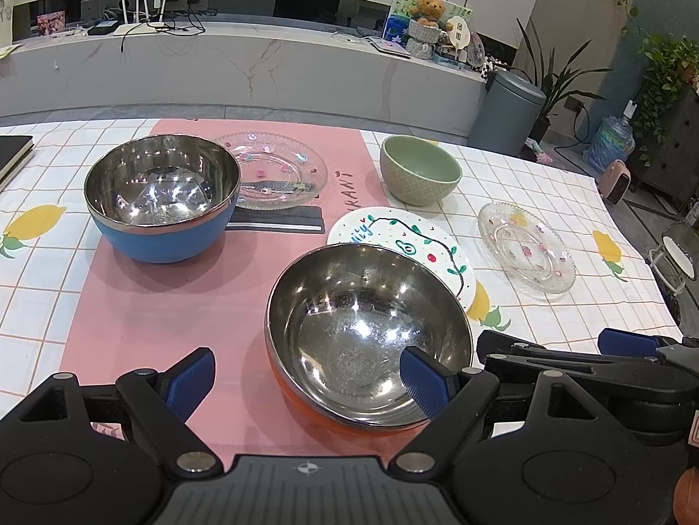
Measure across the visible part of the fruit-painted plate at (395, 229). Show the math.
Physical size ≈ 14.1 cm
Edge pixels: (345, 215), (475, 279)
Size in pixels = √((475 − 345)² + (279 − 215)²) = 145 px
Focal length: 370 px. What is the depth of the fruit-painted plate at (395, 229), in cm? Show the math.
Distance = focal length × physical size ÷ size in pixels = 370 × 14.1 ÷ 145 = 36.0 cm
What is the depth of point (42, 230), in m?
0.295
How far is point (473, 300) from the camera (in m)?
0.329
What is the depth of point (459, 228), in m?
0.400
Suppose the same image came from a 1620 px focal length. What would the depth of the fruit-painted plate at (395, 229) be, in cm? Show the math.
Distance = focal length × physical size ÷ size in pixels = 1620 × 14.1 ÷ 145 = 157.5 cm
